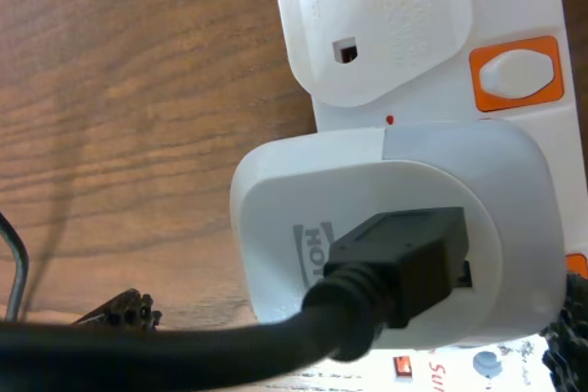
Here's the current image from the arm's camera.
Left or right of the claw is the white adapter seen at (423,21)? right
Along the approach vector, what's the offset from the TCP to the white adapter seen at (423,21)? 2.9 cm
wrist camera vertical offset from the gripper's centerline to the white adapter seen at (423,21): 6.2 cm up
